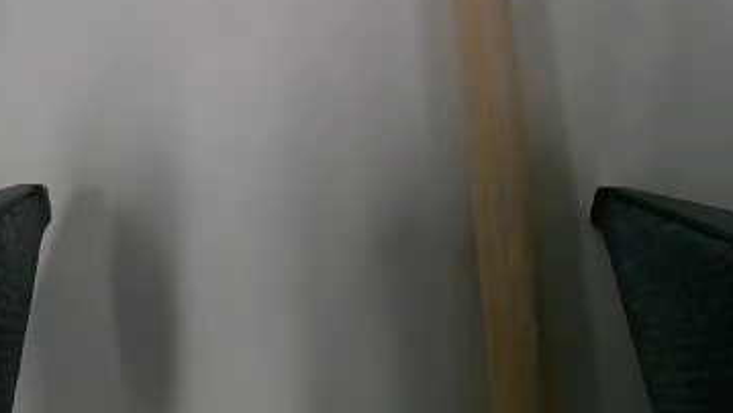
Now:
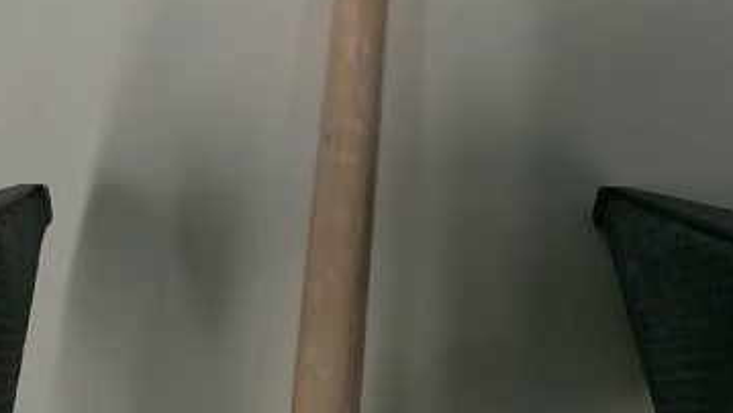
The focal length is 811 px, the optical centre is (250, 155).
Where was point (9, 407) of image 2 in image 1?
on the gripper
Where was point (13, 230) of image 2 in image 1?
on the gripper
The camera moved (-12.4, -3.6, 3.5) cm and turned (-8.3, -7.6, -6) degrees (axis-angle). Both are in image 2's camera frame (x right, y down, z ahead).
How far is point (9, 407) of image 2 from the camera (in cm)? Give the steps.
Same point in image 1: it moves with the camera, so can't triangulate
Estimated depth: about 8.3 cm
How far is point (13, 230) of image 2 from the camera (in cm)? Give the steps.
Same point in image 1: it moves with the camera, so can't triangulate
Estimated depth: about 8.6 cm
